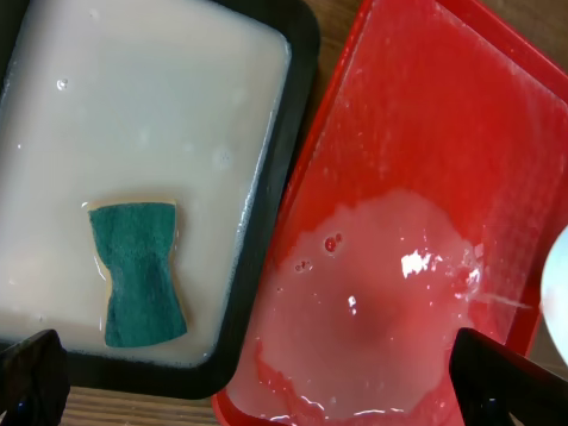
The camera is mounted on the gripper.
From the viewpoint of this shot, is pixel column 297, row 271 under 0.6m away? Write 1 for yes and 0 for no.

1

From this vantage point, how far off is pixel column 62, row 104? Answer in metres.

About 0.236m.

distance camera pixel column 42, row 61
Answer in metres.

About 0.231m.

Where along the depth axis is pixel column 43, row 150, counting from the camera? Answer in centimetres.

About 23.3cm.

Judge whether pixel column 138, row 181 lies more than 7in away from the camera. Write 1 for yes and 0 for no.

1

